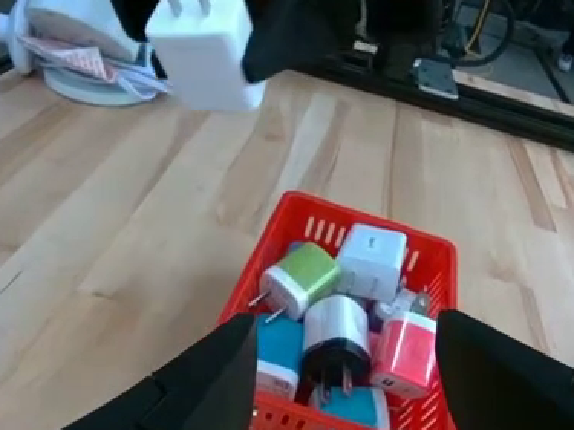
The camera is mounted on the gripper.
The approach-axis offset between the TCP and the pink-and-white power adapter at (403,355) is 111 mm.
In the wrist camera image, pointing straight at the pink-and-white power adapter at (403,355) requires the gripper to move down.
Laterally, the pink-and-white power adapter at (403,355) lies away from the gripper tips by 33 mm right.
